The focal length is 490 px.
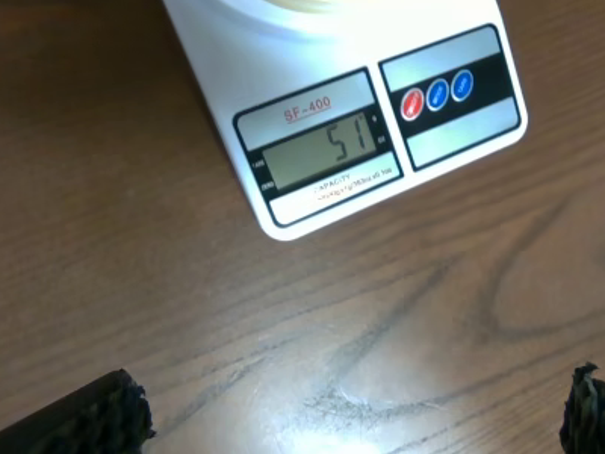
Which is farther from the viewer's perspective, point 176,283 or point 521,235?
point 521,235

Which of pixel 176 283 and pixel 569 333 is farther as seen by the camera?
pixel 569 333

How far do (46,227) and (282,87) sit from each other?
121mm

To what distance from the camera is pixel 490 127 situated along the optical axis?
0.801ft

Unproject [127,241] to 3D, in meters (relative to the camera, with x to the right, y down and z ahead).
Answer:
(-0.079, 0.007, 0.234)

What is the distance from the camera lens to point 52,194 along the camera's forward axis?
0.751 feet

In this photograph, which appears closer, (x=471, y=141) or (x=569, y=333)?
(x=471, y=141)

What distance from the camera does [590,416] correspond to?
0.089 m

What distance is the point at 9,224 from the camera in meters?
0.227

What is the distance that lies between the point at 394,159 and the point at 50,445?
19.0 cm

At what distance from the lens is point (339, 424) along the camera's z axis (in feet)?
0.822

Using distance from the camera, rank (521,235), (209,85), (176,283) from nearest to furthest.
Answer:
1. (209,85)
2. (176,283)
3. (521,235)

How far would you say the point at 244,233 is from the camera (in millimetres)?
242

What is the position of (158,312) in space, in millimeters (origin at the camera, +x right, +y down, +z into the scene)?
(-66, 40, 237)

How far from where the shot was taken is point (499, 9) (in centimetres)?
26.1

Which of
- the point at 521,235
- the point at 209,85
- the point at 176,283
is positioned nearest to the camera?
the point at 209,85

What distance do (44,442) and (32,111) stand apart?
0.188 m

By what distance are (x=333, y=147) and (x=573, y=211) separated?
0.152 metres

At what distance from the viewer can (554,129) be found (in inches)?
10.54

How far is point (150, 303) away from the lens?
0.774 feet

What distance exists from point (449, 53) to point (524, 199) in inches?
3.64

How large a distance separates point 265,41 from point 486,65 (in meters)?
0.110

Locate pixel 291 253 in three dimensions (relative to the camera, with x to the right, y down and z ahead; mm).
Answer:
(-5, 13, 246)
